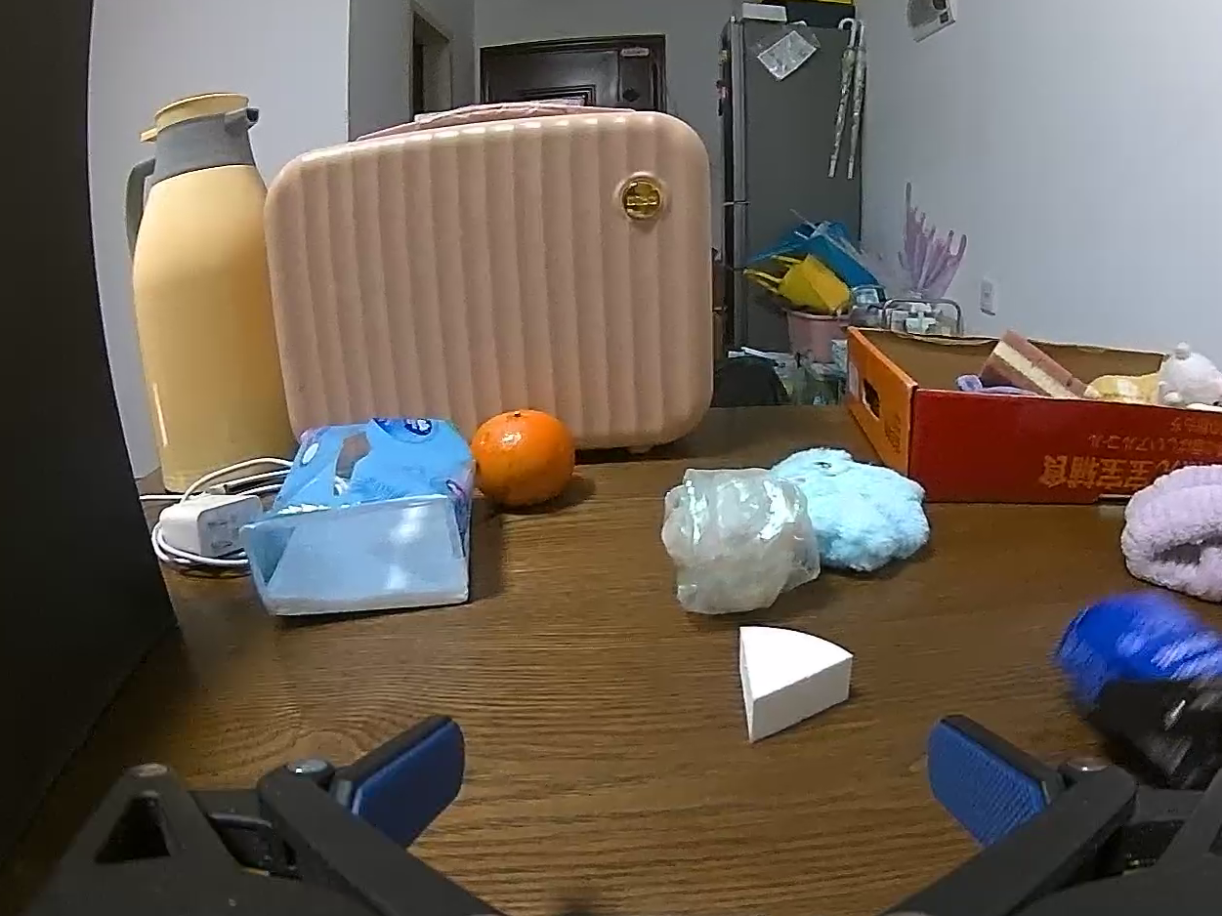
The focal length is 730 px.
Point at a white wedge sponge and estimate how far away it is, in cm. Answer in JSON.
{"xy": [791, 682], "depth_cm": 23.9}
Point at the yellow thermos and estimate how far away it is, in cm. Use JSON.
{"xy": [200, 311], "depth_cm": 41.6}
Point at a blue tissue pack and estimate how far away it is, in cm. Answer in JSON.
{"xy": [361, 525], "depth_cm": 29.7}
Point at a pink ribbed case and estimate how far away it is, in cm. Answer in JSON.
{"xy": [493, 281], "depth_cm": 43.1}
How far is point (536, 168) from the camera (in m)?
0.402
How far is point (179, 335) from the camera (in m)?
0.417
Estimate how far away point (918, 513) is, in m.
0.357
